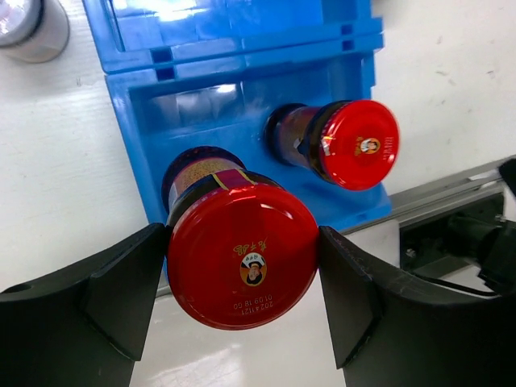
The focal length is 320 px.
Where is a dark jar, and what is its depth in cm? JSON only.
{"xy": [347, 140], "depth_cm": 22.1}
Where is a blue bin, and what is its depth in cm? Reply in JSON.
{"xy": [139, 34], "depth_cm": 28.5}
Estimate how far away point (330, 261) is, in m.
0.121
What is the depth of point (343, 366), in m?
0.105
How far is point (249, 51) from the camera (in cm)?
21.2
